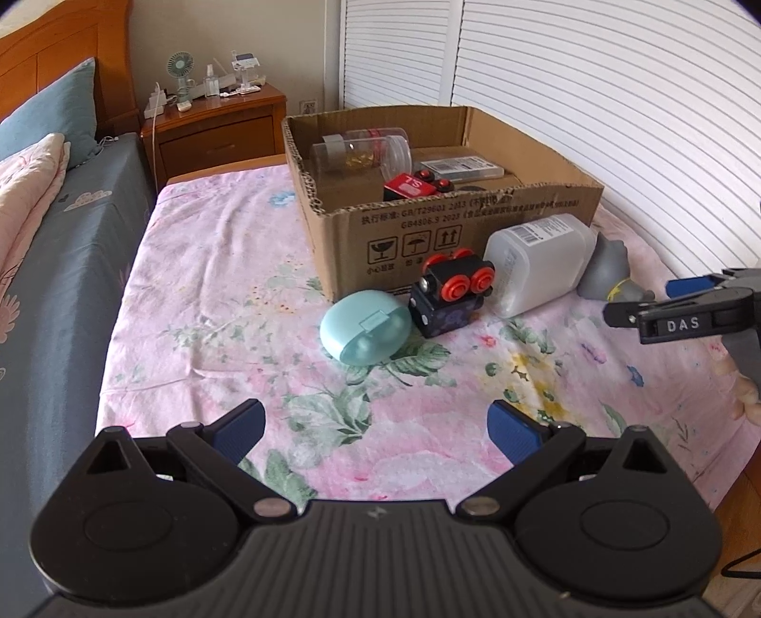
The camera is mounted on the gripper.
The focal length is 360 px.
The teal oval case at (368, 324) is approximately 55 mm in width.
From the viewpoint of this photo, the grey figurine at (606, 280) is 240 mm away.
The wooden nightstand at (231, 130) lies at a distance from the pink floral cloth at (223, 310) of about 948 mm.
